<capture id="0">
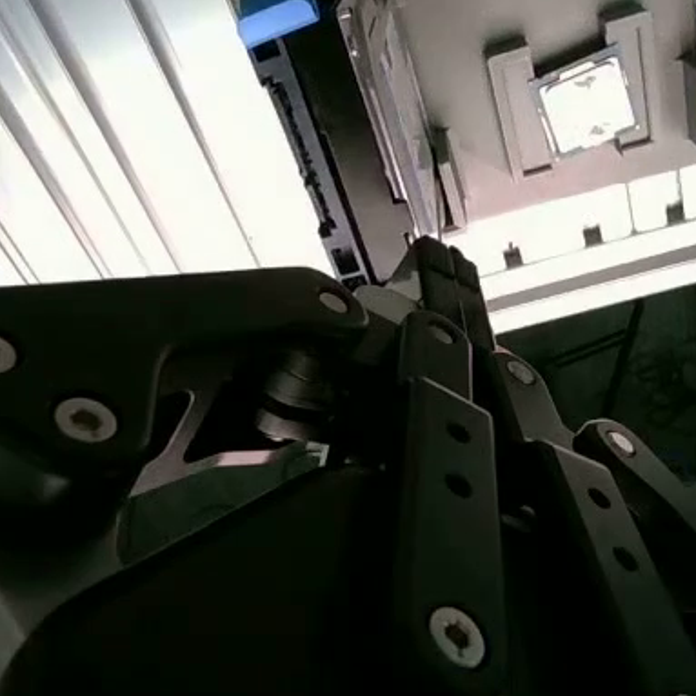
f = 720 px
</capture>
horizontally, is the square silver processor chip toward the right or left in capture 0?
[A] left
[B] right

B

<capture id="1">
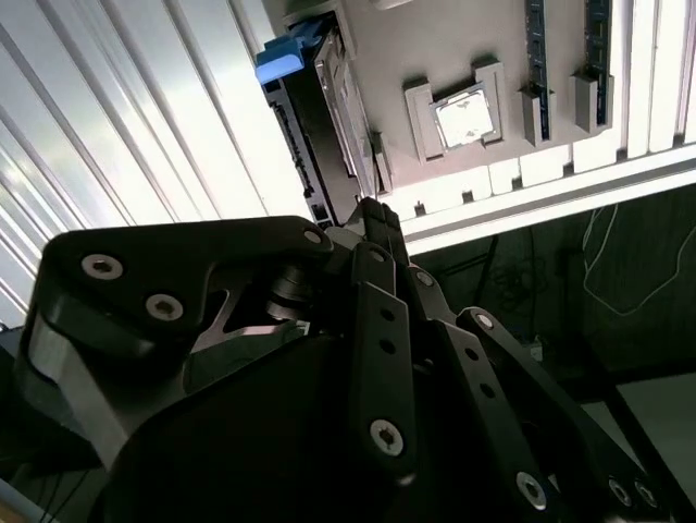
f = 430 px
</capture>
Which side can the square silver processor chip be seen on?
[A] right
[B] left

A

